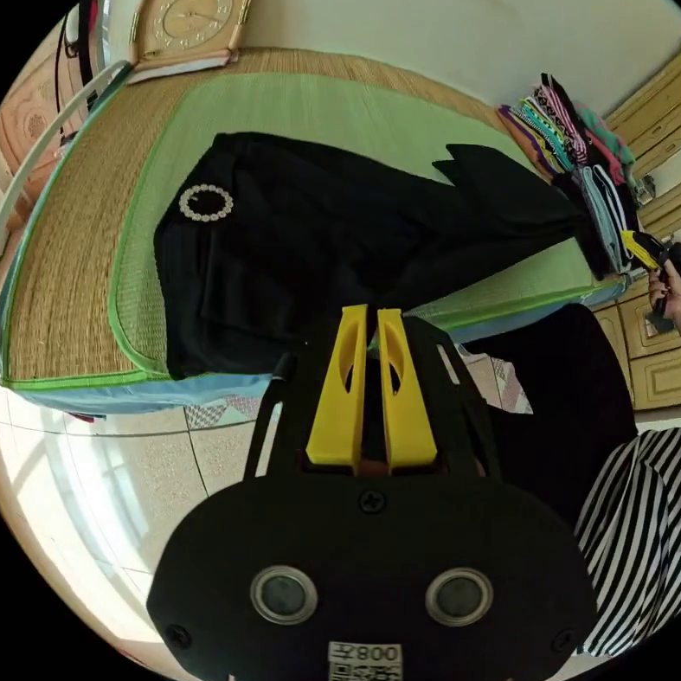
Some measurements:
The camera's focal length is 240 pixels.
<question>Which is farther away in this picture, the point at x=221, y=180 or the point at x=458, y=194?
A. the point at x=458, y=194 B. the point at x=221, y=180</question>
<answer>A</answer>
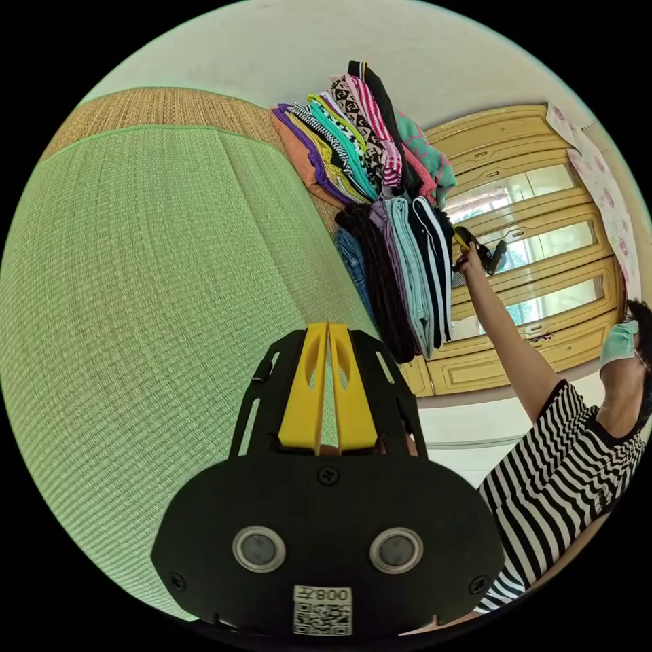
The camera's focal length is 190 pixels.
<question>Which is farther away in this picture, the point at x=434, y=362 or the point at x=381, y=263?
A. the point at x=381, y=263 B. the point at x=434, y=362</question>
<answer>B</answer>
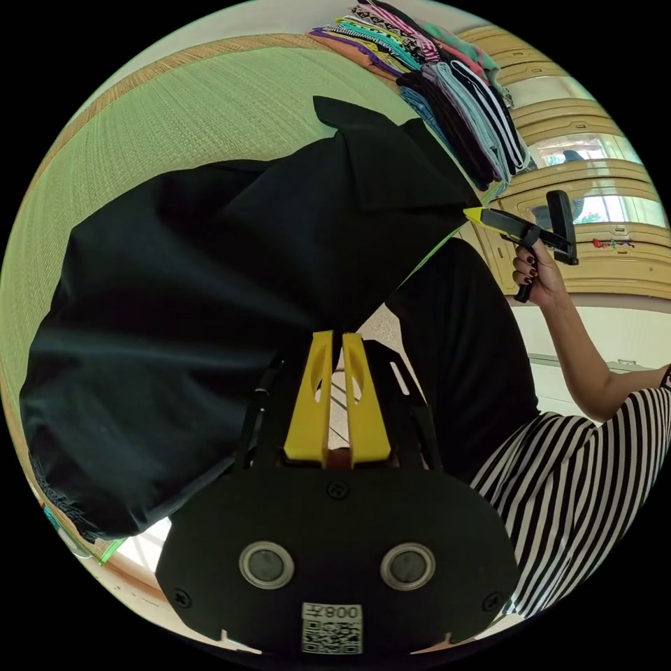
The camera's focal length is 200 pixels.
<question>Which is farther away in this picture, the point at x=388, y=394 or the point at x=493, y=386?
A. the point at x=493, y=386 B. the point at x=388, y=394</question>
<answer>A</answer>
